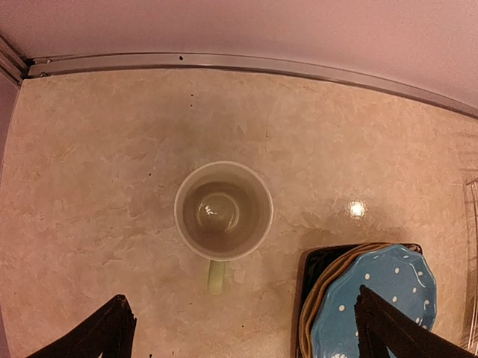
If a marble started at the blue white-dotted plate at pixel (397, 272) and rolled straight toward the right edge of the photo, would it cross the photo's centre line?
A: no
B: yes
A: no

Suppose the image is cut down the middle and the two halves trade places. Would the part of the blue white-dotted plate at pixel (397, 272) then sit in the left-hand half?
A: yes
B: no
A: yes

